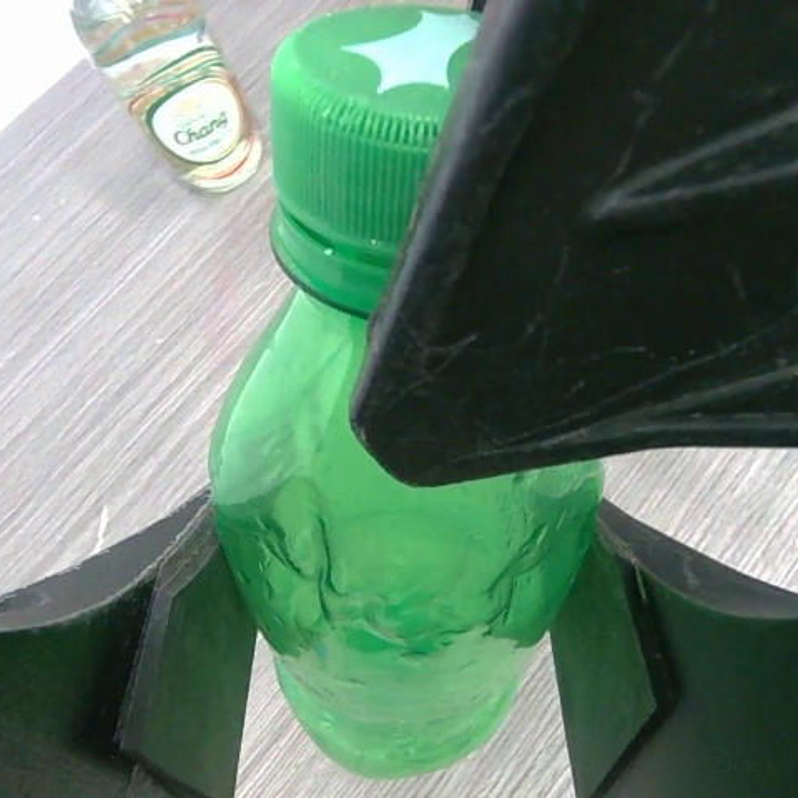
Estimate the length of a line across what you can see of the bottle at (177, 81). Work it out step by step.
Actual span ≈ 5.6 cm
Endpoints: (129, 106), (221, 60)
Span in pixels = √((221 − 129)² + (106 − 60)²) = 103 px
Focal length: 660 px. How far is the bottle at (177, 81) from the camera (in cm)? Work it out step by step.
Depth = focal length × actual span / span in pixels = 660 × 5.6 / 103 = 35.9 cm
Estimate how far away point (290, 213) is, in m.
0.066
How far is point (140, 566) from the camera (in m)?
0.088
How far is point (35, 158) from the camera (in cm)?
47.4
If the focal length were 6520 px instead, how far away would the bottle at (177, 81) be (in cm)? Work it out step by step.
Depth = focal length × actual span / span in pixels = 6520 × 5.6 / 103 = 354.5 cm
